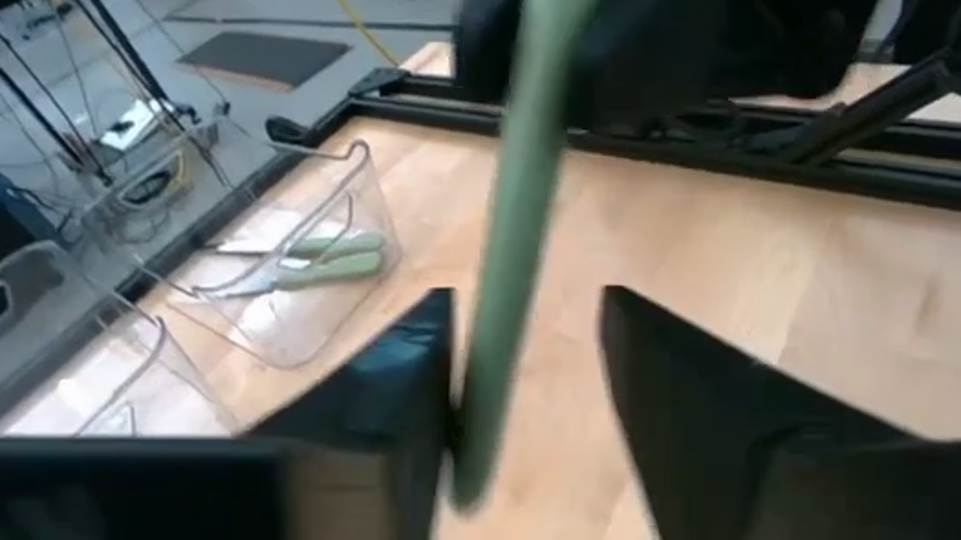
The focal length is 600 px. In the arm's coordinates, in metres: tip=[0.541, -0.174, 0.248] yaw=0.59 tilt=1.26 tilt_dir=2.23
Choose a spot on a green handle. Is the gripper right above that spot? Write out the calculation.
Green handle: pixel (357, 266)
Going straight down, the gripper lands at: (524, 320)
Offset right in the image: about -0.169 m
Offset up in the image: about 0.312 m
Image right, in the arm's axes = (cos(yaw), sin(yaw)) = (cos(0.59), sin(0.59)) = (0.831, 0.556)
Image up, in the arm's axes = (-sin(yaw), cos(yaw)) = (-0.556, 0.831)
Move = offset right * image right + offset up * image up = -0.169 * (0.831, 0.556) + 0.312 * (-0.556, 0.831) = (-0.314, 0.165) m
Target = tip + move = (0.541, -0.174) + (-0.314, 0.165) = (0.227, -0.009) m
Distance to move = sqrt((-0.314)^2 + 0.165^2) = 0.355 m
Lined up (within 0.02 m)? 0.355 >= 0.02, so no
